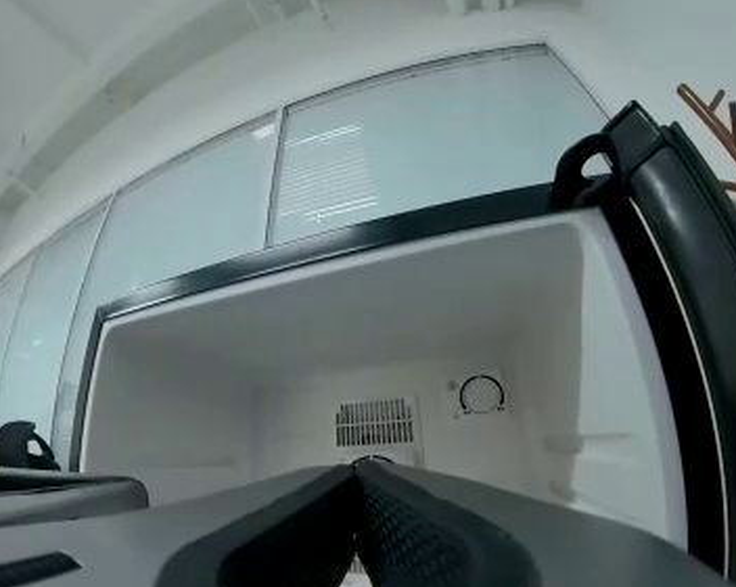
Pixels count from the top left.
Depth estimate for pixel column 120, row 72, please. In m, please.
1.541 meters
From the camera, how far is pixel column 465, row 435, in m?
0.300 meters
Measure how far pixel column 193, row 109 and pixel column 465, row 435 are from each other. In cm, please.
191.8 centimeters
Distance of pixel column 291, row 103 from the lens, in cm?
113.3 centimeters
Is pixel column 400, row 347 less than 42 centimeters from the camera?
Yes
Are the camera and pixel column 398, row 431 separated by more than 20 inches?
No
